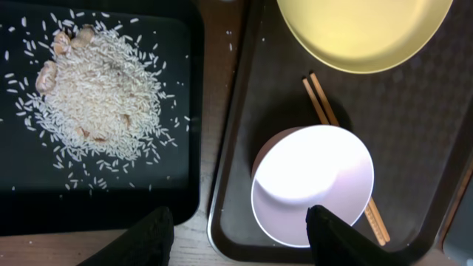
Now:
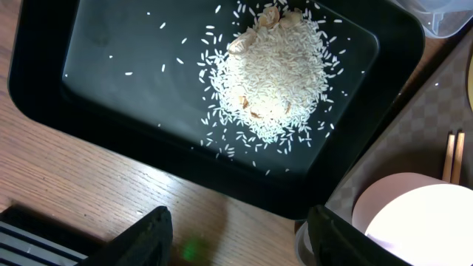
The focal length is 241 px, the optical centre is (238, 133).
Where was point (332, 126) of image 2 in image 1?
[187, 118]
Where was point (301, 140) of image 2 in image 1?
[164, 143]
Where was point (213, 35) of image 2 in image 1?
[17, 82]
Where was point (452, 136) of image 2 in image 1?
[305, 80]
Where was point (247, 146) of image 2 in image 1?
[115, 171]
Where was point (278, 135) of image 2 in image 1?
[139, 148]
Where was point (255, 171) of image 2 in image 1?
[138, 192]
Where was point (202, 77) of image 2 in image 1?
[30, 125]
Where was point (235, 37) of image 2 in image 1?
[38, 75]
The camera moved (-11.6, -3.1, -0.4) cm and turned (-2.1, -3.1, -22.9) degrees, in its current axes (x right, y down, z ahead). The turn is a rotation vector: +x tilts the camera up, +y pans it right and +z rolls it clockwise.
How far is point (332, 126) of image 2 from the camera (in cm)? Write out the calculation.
Match in image 1: (187, 118)
Lens distortion: small
With the camera's turn undone = (187, 118) rotated by (2.1, 3.1, 22.9) degrees = (211, 93)
Disparity in x = 211 − 332 = -121 px
Pixels from centre = 211 − 238 = -27 px
Depth = (focal length × move right − pixels from centre × move ahead) ÷ disparity = (241 × (-11.6) − (-27) × (-0.4)) ÷ (-121) = (-2795.6 − 10.8) ÷ (-121) = -2806.4 ÷ (-121) = 23.2 cm
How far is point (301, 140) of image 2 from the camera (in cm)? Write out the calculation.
Match in image 1: (164, 143)
Lens distortion: small
With the camera's turn undone = (164, 143) rotated by (2.1, 3.1, 22.9) degrees = (181, 108)
Disparity in x = 181 − 301 = -120 px
Pixels from centre = 181 − 238 = -57 px
Depth = (focal length × move right − pixels from centre × move ahead) ÷ disparity = (241 × (-11.6) − (-57) × (-0.4)) ÷ (-120) = (-2795.6 − 22.8) ÷ (-120) = -2818.4 ÷ (-120) = 23.5 cm
